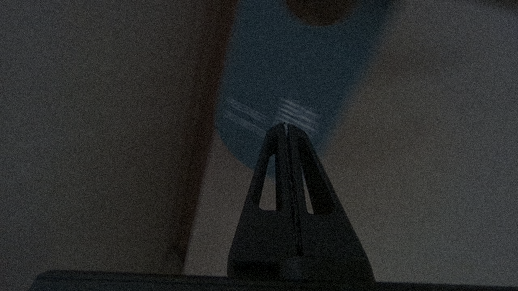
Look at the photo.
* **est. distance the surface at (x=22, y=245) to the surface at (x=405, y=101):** 77.2 centimeters
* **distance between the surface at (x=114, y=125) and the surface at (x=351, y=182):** 56.1 centimeters
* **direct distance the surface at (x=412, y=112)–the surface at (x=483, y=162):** 5.8 centimeters
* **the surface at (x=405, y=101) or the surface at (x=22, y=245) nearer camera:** The surface at (x=405, y=101)
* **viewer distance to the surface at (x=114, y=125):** 60.2 centimeters
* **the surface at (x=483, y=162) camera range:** 18.1 centimeters
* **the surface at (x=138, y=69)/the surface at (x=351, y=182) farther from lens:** The surface at (x=138, y=69)
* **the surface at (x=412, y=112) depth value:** 19.7 centimeters
